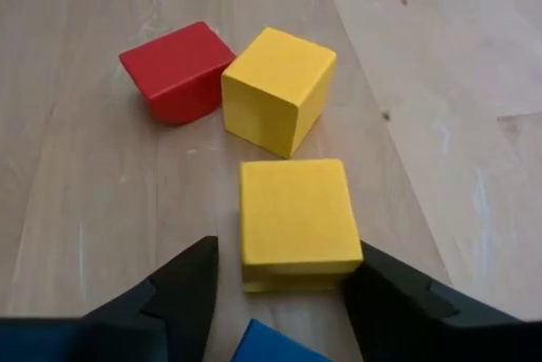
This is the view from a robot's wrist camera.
Input: The yellow block at pixel (349, 247) to the red block at pixel (178, 71), how far?
Output: It comes to 8.8 centimeters.
Input: How wide should I open the fingers to get around the red block at pixel (178, 71)?
Output: It's about 3.8 centimeters across.
Input: Depth reading at the red block at pixel (178, 71)?
Output: It's 12.6 centimeters away.
